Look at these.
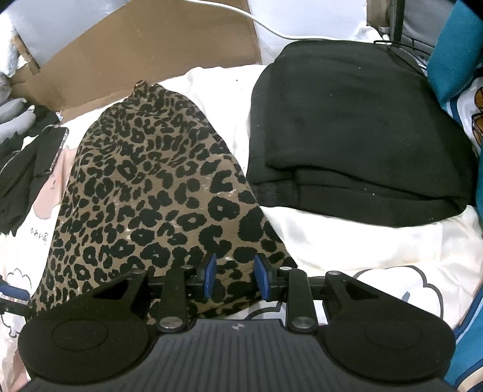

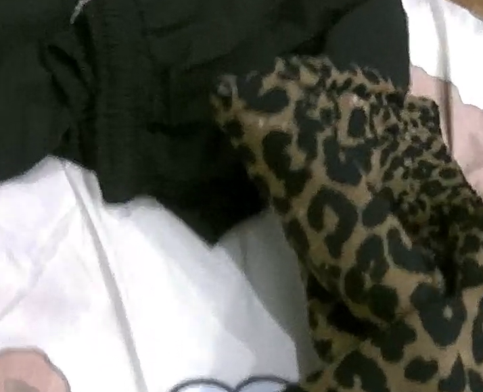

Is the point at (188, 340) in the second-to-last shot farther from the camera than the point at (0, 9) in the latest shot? Nope
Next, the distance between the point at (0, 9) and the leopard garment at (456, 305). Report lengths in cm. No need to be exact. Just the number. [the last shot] 36
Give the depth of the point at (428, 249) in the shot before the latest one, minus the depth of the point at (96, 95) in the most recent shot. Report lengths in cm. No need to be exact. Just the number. -17
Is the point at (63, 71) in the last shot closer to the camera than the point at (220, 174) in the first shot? Nope
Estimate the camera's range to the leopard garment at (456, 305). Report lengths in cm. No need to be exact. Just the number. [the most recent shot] 20
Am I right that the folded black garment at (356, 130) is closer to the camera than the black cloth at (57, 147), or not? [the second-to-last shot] Yep
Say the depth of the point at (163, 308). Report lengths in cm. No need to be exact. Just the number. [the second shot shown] 31
